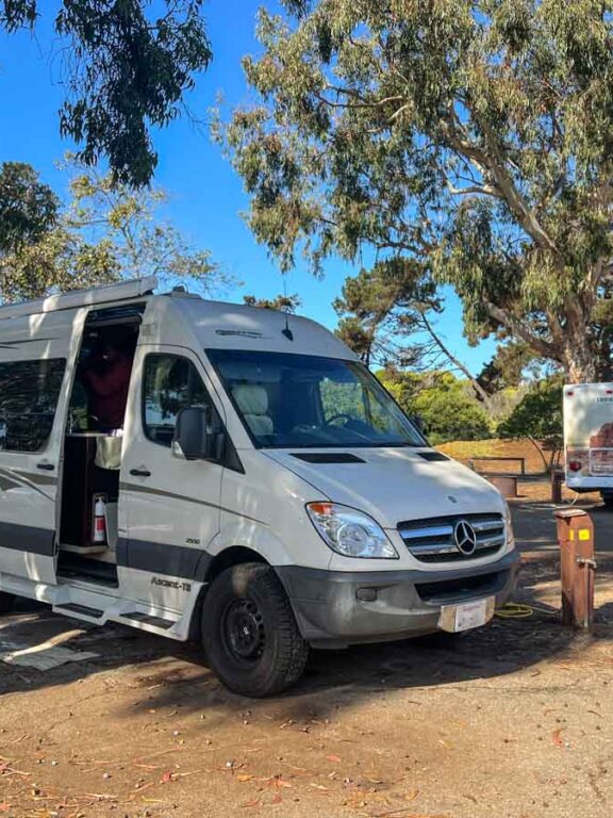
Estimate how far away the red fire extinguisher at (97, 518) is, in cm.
678.9
